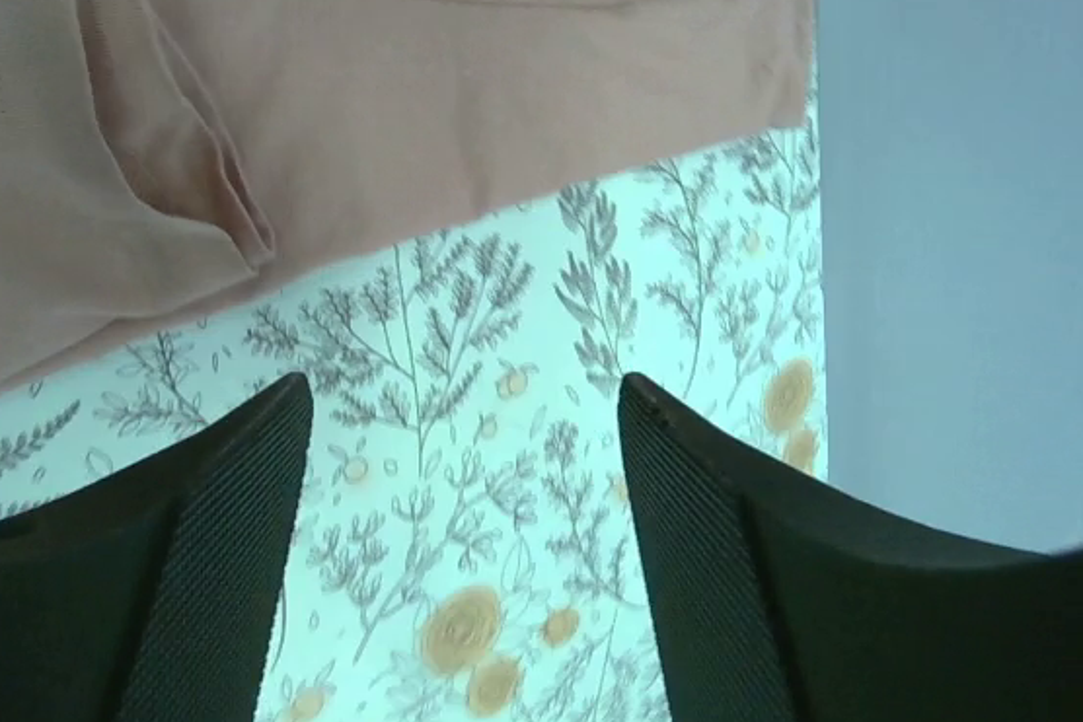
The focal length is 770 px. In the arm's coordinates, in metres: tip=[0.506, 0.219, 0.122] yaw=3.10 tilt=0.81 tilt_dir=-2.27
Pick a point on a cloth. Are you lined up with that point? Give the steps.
Cloth: pixel (178, 63)
Going straight down, the gripper lands at: (288, 282)
Error right in the picture ~ -0.027 m
Error up in the picture ~ 0.064 m
Picture right, in the arm's axes = (cos(yaw), sin(yaw)) = (cos(3.10), sin(3.10)) = (-0.999, 0.042)
Picture up, in the arm's axes = (-sin(yaw), cos(yaw)) = (-0.042, -0.999)
Move = error right * picture right + error up * picture up = -0.027 * (-0.999, 0.042) + 0.064 * (-0.042, -0.999) = (0.024, -0.065) m
Goal = tip + move = (0.506, 0.219) + (0.024, -0.065) = (0.530, 0.154) m
Distance to move = sqrt(0.024**2 + (-0.065)**2) = 0.069 m
Lined up (within 0.02 m)? 0.069 >= 0.02, so no
